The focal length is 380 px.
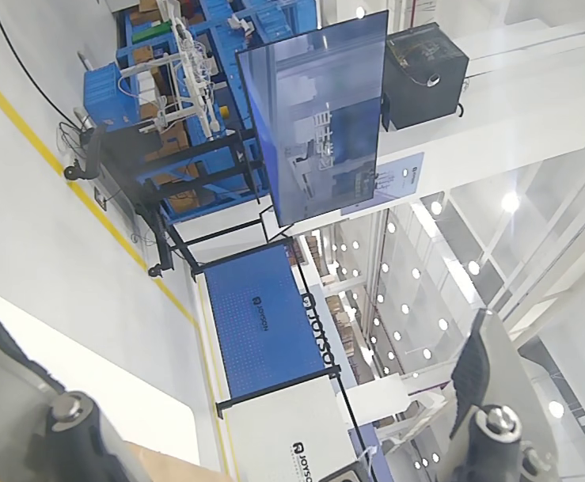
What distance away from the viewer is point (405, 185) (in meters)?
3.89

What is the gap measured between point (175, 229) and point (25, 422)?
349.4cm

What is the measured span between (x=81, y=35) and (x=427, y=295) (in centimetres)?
568.7

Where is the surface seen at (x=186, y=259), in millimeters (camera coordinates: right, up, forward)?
(-1053, -181, 3773)

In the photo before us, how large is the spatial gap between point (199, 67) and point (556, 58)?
11.215 feet

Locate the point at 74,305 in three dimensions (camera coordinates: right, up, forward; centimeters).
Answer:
(-102.2, -29.4, 172.5)

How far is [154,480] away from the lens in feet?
0.91

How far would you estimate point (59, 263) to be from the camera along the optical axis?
1.73 meters

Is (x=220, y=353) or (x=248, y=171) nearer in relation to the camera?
(x=248, y=171)

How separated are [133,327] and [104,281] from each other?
0.35 metres

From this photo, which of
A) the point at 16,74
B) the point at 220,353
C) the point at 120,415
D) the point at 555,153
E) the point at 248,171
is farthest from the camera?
the point at 555,153

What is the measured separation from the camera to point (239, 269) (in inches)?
162.34

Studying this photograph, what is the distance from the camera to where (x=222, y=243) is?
3.94 metres

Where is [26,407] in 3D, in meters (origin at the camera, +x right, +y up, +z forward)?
(-0.058, -0.035, 0.075)

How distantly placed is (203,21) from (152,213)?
8.262 ft

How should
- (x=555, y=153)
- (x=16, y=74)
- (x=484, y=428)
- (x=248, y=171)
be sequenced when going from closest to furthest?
1. (x=484, y=428)
2. (x=16, y=74)
3. (x=248, y=171)
4. (x=555, y=153)

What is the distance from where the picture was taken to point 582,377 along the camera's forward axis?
5248mm

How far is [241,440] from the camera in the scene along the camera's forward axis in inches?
119.94

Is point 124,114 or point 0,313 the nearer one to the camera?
point 0,313

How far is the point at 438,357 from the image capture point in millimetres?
6115

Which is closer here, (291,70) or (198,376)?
(291,70)

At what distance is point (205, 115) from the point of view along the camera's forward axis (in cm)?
262.6

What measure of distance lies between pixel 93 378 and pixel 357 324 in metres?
6.06
